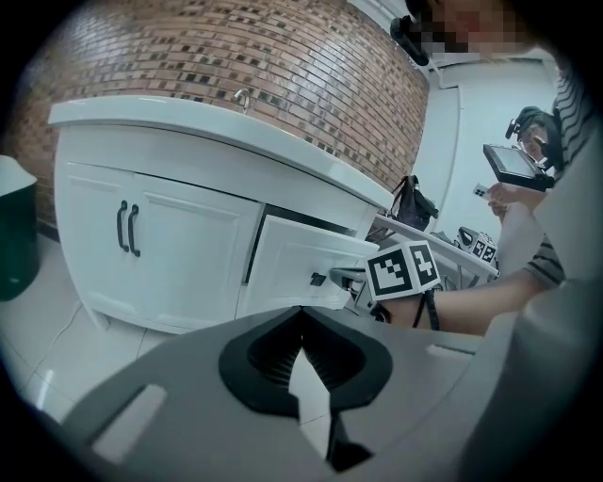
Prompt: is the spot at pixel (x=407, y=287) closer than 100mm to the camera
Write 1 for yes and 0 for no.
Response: 0

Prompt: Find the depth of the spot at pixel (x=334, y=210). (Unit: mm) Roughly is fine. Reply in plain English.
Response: About 363mm from the camera.

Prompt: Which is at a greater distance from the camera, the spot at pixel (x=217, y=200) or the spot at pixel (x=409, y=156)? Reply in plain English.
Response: The spot at pixel (x=409, y=156), it's more distant.

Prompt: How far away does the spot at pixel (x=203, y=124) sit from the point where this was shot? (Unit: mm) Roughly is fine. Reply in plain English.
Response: The depth is 169mm.

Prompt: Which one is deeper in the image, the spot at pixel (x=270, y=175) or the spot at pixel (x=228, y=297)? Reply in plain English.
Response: The spot at pixel (x=228, y=297), it's more distant.

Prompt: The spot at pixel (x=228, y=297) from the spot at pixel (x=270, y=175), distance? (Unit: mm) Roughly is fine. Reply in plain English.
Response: I'd say 341mm.

